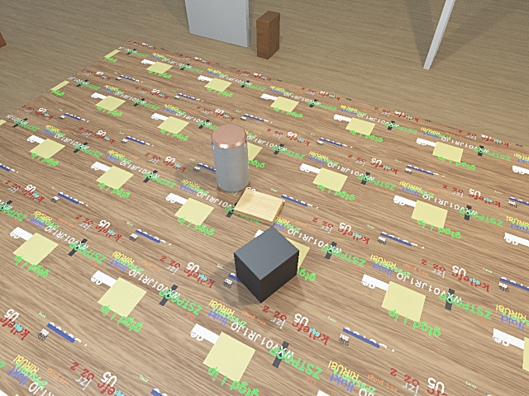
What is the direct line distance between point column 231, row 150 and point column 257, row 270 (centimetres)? 23 cm.
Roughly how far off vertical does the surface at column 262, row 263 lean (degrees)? 90 degrees.
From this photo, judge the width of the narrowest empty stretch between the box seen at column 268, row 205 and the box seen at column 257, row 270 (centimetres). 6 cm.
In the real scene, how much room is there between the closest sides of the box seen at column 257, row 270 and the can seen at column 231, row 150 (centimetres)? 15 cm.
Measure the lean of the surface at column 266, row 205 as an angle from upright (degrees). 90 degrees.
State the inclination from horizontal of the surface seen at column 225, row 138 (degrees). 0 degrees.
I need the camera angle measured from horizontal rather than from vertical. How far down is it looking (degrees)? 48 degrees.
